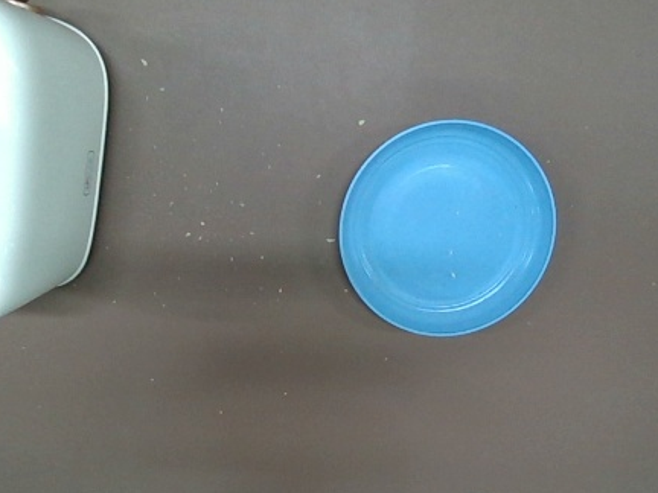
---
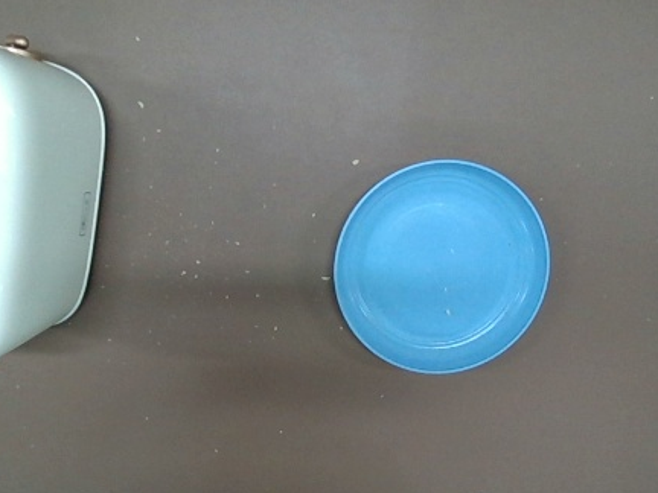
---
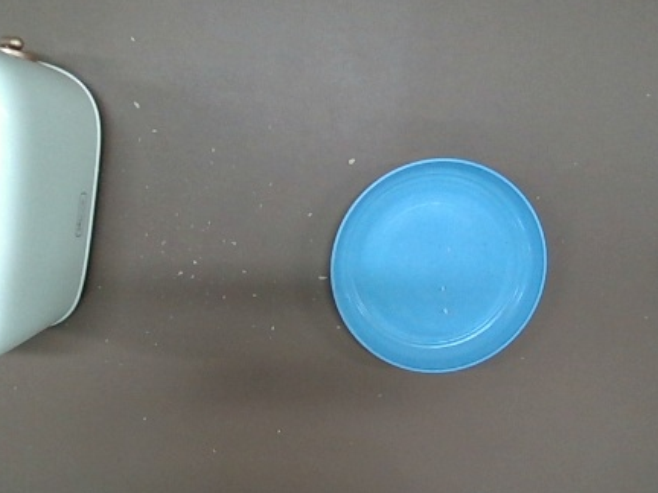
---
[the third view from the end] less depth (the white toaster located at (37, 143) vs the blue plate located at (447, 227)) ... the white toaster
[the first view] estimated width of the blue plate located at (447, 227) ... 20 centimetres
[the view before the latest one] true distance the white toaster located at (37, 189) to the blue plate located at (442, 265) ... 34 centimetres
